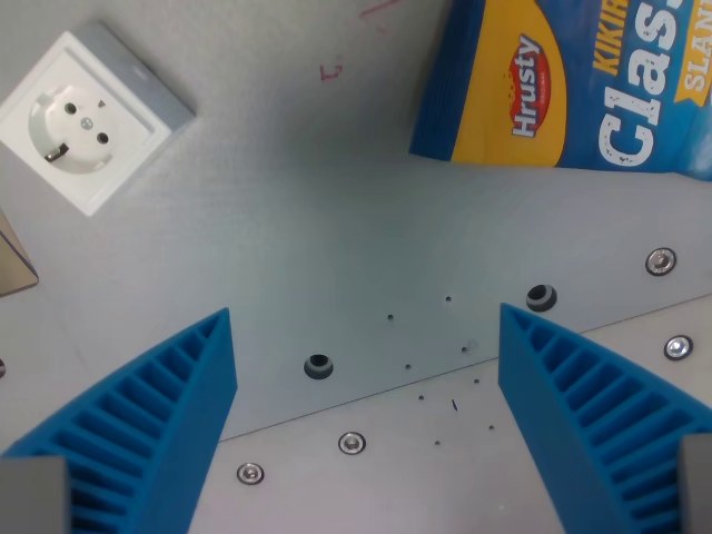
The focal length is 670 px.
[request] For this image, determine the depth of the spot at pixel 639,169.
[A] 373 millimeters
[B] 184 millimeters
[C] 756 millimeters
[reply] [A]
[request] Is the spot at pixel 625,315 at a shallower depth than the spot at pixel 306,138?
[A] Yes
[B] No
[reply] [B]
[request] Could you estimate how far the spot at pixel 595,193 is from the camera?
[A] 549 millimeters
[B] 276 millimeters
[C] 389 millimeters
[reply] [C]
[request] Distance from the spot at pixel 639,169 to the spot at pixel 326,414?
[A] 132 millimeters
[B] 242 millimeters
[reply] [B]
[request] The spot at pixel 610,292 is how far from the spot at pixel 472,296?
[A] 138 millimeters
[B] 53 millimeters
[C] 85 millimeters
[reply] [C]
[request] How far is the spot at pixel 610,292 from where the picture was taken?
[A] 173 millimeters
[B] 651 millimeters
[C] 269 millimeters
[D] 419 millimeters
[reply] [D]
